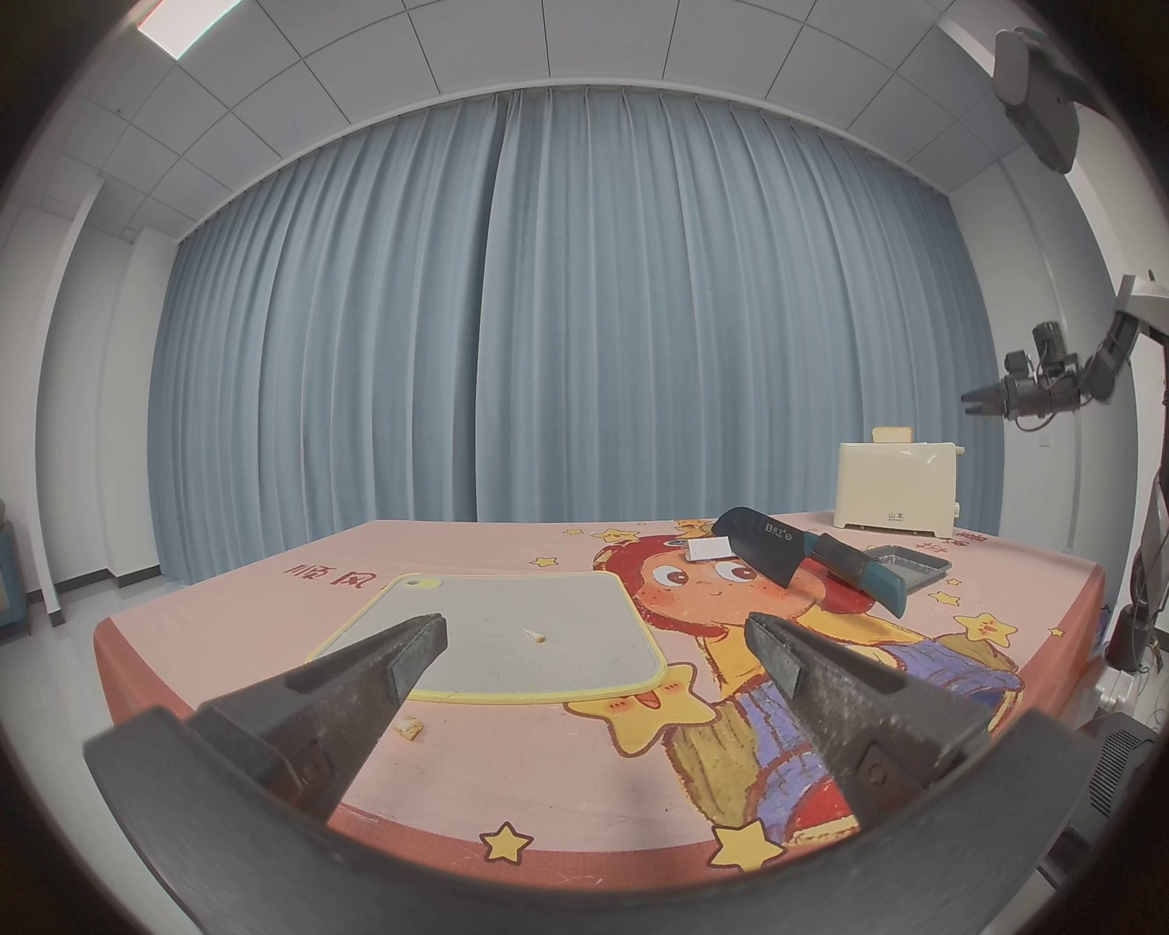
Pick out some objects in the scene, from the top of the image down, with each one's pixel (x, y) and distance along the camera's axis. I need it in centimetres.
- black cleaver knife: [775, 548], 32.0 cm
- white cutting board: [561, 638], 22.9 cm

